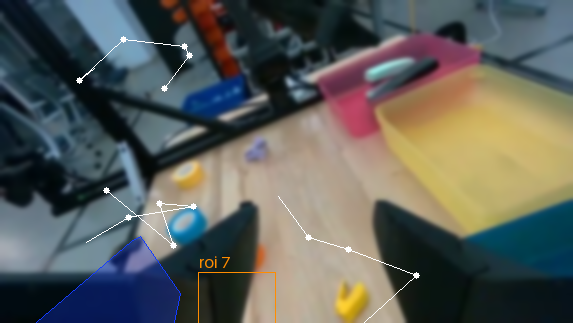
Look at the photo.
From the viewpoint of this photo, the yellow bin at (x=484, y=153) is 40.0 centimetres away.
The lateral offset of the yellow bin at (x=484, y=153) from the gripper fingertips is 26.3 centimetres right.
